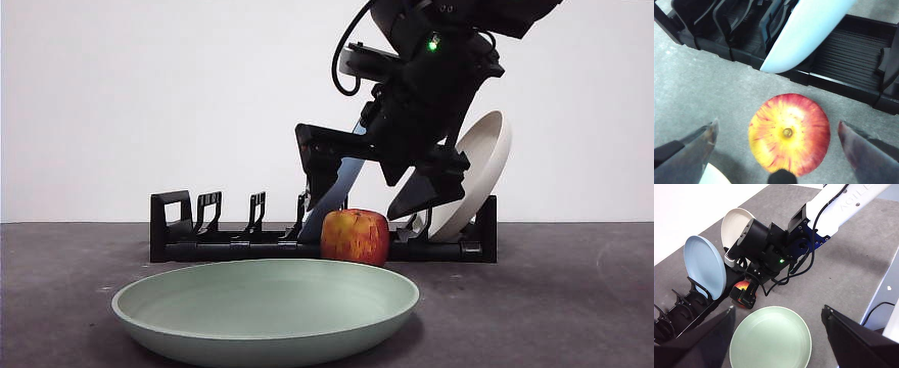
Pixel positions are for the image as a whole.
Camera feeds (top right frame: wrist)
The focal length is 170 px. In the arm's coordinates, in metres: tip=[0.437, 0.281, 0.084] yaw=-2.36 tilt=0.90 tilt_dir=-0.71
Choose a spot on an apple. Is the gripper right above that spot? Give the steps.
Apple: pixel (789, 132)
Spot straight below the gripper: (779, 124)
Error right in the image ≈ 0.007 m
Error up in the image ≈ -0.006 m
Image right, in the arm's axes = (cos(yaw), sin(yaw)) = (cos(-2.36), sin(-2.36)) = (-0.710, -0.704)
Image up, in the arm's axes = (-sin(yaw), cos(yaw)) = (0.704, -0.710)
Move = error right × image right + error up × image up = 0.007 × (-0.710, -0.704) + (-0.006) × (0.704, -0.710) = (-0.009, -0.001) m
Target = tip + move = (0.437, 0.281) + (-0.009, -0.001) = (0.428, 0.280) m
Distance to move = √((-0.009)² + (-0.001)²) = 0.009 m
Lined up (within 0.02 m)? 0.009 < 0.02, so yes
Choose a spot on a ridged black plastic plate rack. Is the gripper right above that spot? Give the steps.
Ridged black plastic plate rack: pixel (845, 73)
Spot straight below the gripper: (779, 124)
Error right in the image ≈ 0.075 m
Error up in the image ≈ 0.082 m
Image right, in the arm's axes = (cos(yaw), sin(yaw)) = (cos(-2.36), sin(-2.36)) = (-0.710, -0.704)
Image up, in the arm's axes = (-sin(yaw), cos(yaw)) = (0.704, -0.710)
Move = error right × image right + error up × image up = 0.075 × (-0.710, -0.704) + 0.082 × (0.704, -0.710) = (0.004, -0.111) m
Target = tip + move = (0.437, 0.281) + (0.004, -0.111) = (0.441, 0.170) m
Distance to move = √(0.004² + (-0.111)²) = 0.111 m
Lined up (within 0.02 m)? 0.111 ≥ 0.02, so no
